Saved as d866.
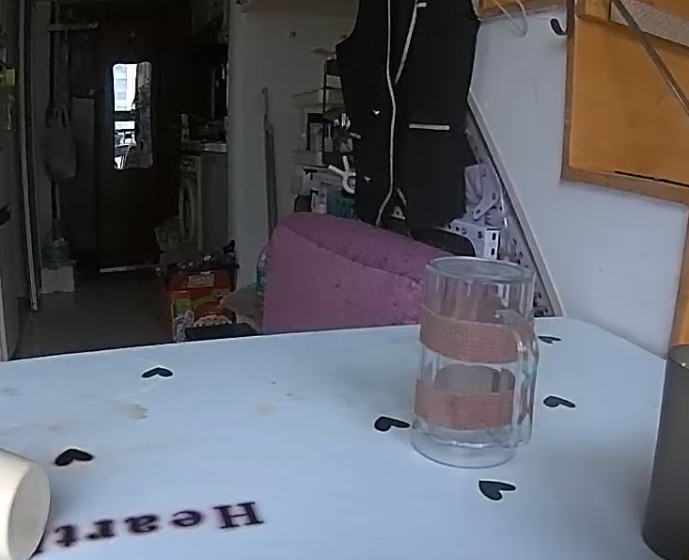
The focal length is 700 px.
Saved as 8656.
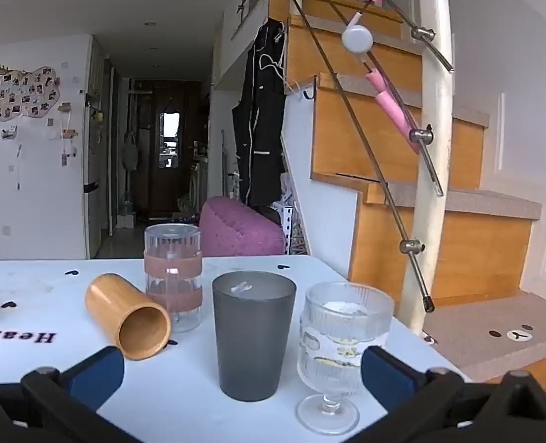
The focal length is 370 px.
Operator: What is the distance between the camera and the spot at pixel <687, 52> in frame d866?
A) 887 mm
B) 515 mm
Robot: A
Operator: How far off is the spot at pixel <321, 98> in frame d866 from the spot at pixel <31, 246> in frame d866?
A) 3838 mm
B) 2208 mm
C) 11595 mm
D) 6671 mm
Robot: B
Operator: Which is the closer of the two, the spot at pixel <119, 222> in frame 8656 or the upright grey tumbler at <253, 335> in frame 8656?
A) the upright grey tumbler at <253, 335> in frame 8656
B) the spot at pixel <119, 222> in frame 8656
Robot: A
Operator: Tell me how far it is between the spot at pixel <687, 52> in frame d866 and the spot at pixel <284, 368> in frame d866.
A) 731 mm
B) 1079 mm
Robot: A
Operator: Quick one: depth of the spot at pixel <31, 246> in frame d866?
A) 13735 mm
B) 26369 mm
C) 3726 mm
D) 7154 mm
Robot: C
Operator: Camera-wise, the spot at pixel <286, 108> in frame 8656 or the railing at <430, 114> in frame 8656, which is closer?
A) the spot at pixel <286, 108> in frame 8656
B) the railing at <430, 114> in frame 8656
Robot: B
